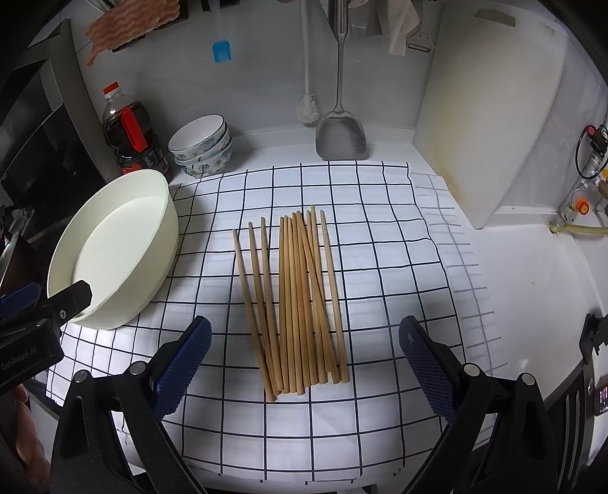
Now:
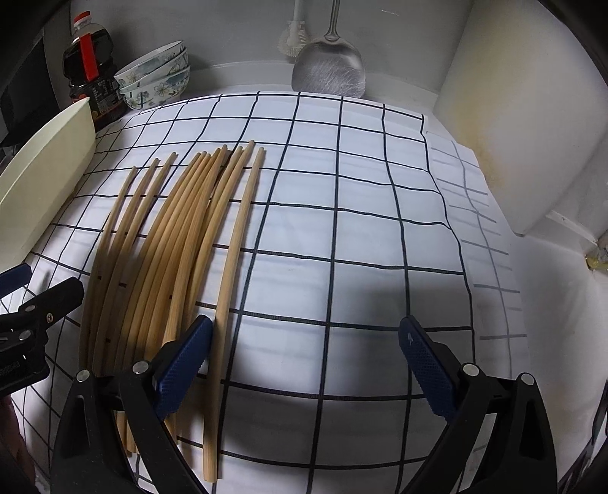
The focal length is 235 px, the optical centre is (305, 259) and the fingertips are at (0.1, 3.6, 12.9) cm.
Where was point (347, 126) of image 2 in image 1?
[363, 184]
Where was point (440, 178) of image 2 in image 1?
[423, 206]
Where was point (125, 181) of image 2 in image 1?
[234, 240]
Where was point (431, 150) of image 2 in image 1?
[415, 189]
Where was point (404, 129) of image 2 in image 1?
[397, 177]
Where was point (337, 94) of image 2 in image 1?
[351, 158]
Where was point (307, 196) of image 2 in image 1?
[356, 238]
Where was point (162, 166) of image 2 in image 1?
[258, 227]
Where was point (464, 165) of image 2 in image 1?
[437, 192]
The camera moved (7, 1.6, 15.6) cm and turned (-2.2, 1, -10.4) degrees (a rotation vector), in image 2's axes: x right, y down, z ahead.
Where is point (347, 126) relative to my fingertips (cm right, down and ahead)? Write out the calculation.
Match in image 1: (363, 184)
Lens distortion: too large to triangulate
Depth by eye ≈ 21.0 cm
Right of the camera ≈ 4.4 cm
Down from the camera ≈ -13.6 cm
From the fingertips = (right, down, depth) − fingertips = (4.4, -13.6, 21.0) − (0.1, 3.6, 12.9) = (4.3, -17.2, 8.1) cm
Would closing now pinch that exact spot? no
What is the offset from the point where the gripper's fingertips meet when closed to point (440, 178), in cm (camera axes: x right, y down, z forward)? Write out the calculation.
Match in image 1: (423, 206)
Lens distortion: too large to triangulate
Depth by eye ≈ 19.8 cm
Right of the camera ≈ 13.7 cm
Down from the camera ≈ -8.2 cm
From the fingertips = (right, down, depth) − fingertips = (13.7, -8.2, 19.8) − (0.1, 3.6, 12.9) = (13.6, -11.8, 6.9) cm
Would closing now pinch that exact spot? no
